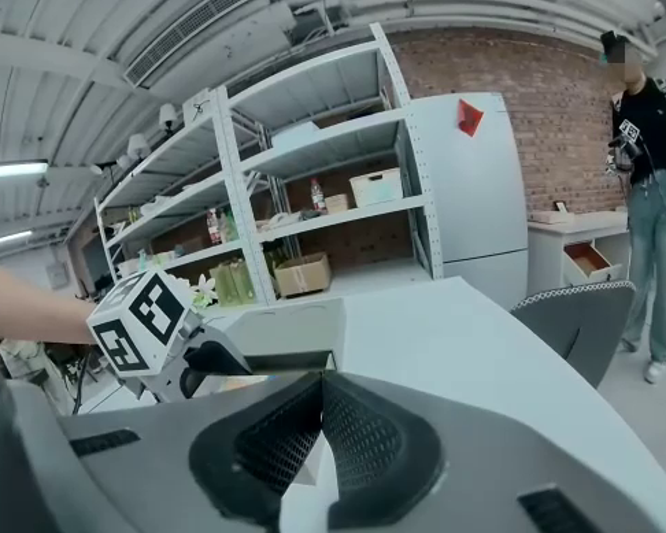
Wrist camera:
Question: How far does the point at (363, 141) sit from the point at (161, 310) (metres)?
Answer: Around 1.285 m.

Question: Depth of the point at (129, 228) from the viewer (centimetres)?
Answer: 131.1 cm or so.

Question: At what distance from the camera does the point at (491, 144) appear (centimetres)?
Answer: It's roughly 80.6 cm from the lens.

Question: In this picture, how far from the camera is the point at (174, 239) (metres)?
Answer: About 2.012 m.

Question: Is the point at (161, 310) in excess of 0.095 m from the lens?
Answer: yes

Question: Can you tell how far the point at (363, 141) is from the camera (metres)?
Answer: The depth is 1.119 m.

